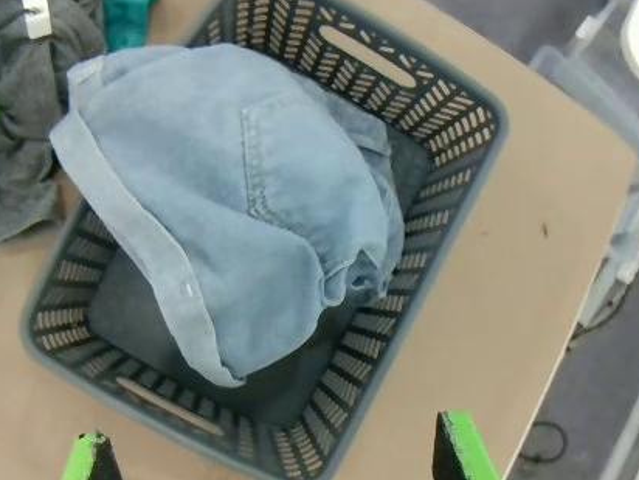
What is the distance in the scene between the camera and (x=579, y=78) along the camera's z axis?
1.411 m

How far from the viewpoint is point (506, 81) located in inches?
20.19

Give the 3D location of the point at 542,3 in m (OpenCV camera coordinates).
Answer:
(0.660, -0.744, 1.541)

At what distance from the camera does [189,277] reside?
296mm

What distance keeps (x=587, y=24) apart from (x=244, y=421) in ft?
5.051

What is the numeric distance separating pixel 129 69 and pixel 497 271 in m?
0.352

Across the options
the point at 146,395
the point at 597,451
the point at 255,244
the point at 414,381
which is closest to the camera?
the point at 255,244

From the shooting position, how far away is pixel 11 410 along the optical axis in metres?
0.417

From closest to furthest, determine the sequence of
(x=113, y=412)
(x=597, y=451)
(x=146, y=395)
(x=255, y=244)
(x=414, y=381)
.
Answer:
(x=255, y=244) → (x=146, y=395) → (x=113, y=412) → (x=414, y=381) → (x=597, y=451)

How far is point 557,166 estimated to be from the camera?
0.512 metres

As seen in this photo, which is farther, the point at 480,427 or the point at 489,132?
the point at 480,427

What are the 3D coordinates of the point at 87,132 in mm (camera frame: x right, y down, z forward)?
(-130, -61, 293)

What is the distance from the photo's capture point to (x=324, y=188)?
32.1 centimetres

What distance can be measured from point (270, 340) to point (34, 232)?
0.246 m

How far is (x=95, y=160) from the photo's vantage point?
28.9 centimetres

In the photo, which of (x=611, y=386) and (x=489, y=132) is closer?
(x=489, y=132)

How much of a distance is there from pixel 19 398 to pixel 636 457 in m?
1.663

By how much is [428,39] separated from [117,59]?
0.302m

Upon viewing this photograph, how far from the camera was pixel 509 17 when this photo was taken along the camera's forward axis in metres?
1.518

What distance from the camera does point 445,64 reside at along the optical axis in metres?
0.370

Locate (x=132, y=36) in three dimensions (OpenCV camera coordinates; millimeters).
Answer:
(-166, -179, 457)

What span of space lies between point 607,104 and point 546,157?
3.744 feet

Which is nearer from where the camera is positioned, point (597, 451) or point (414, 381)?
point (414, 381)
